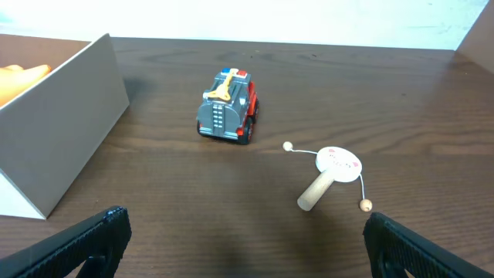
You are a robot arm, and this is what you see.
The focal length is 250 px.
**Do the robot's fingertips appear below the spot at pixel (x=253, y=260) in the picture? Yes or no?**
No.

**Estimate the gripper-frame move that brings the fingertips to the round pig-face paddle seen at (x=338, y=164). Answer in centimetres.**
Move 10.1 cm right, 6.8 cm down and 16.4 cm forward.

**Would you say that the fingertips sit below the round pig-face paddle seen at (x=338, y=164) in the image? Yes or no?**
Yes.

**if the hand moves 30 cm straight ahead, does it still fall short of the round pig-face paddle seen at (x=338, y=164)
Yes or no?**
No.

